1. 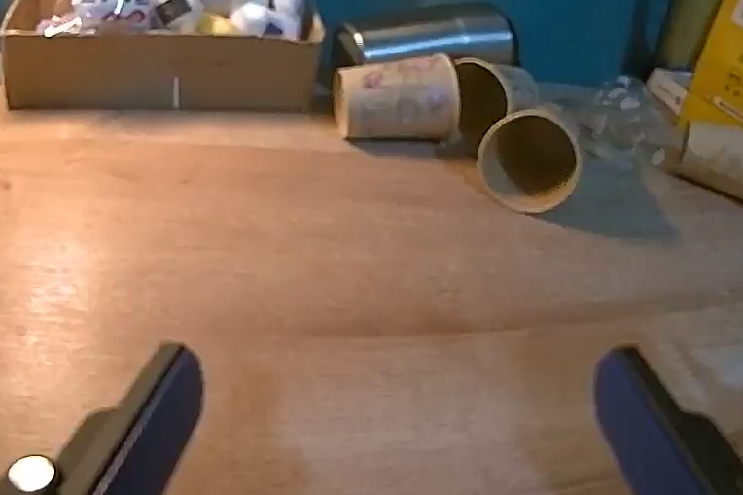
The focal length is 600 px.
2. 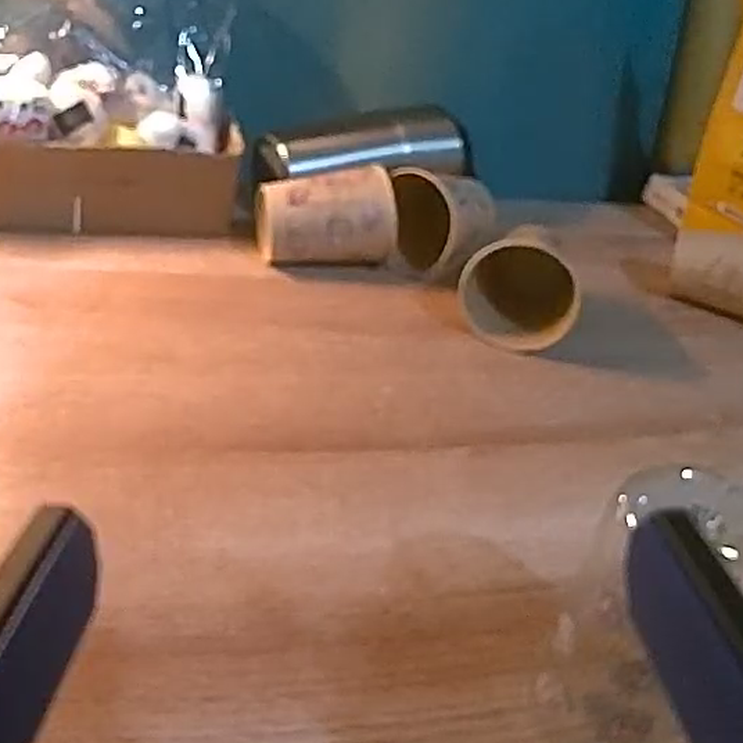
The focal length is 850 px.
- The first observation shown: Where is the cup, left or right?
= right
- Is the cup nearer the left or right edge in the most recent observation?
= right
